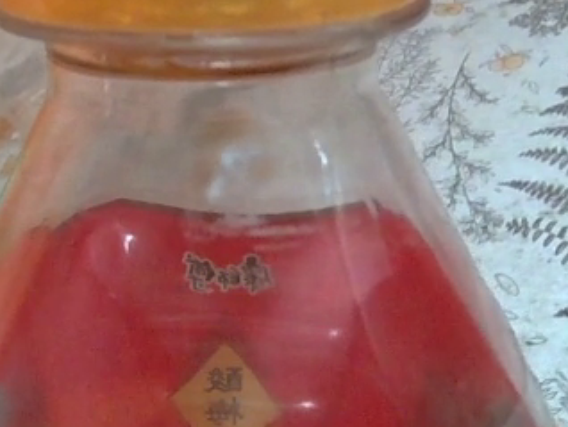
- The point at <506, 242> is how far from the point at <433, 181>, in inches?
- 1.8 inches.
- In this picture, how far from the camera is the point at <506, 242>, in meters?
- 0.292 meters.
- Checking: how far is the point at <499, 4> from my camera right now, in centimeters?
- 38.4 centimeters.
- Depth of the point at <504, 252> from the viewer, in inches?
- 11.4 inches.
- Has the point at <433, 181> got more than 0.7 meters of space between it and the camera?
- No.
